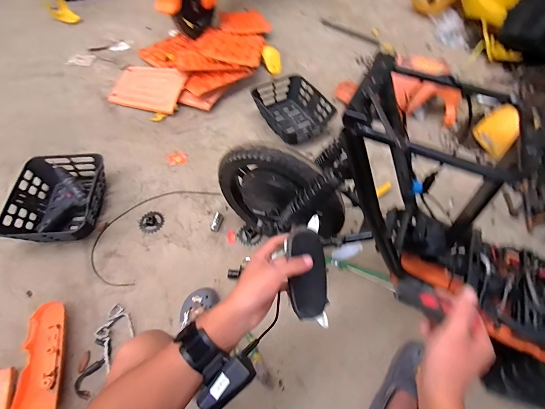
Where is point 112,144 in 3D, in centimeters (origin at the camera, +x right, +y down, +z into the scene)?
(-67.8, -25.3, 123.2)

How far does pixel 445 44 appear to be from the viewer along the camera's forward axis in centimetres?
165.4

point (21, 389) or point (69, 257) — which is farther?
point (69, 257)

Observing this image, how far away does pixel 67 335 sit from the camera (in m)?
0.826

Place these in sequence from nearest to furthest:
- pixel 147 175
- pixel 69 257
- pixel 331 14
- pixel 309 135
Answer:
pixel 69 257
pixel 147 175
pixel 309 135
pixel 331 14

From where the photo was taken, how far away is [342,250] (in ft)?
3.243

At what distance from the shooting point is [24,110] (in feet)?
4.363

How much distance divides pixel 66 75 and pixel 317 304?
177.6 cm

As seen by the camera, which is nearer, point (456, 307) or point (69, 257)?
point (456, 307)

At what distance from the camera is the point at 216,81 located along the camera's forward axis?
1.350 metres

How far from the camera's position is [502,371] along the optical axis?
72.4 cm

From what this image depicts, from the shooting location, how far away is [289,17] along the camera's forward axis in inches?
70.96

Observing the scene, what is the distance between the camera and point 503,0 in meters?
1.679

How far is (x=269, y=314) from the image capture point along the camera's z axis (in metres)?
0.858

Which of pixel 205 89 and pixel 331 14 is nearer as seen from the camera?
pixel 205 89

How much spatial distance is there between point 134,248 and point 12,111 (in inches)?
38.61

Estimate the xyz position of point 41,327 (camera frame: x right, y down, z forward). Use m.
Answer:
(-0.662, 0.352, 0.829)

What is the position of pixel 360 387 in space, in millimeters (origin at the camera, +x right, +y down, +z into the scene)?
(239, 495, 785)

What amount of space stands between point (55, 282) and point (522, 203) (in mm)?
1660

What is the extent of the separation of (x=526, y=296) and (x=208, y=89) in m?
1.309

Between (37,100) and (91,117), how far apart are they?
283 millimetres

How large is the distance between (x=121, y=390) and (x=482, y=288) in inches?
27.78

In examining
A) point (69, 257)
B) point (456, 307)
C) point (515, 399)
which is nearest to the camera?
point (456, 307)
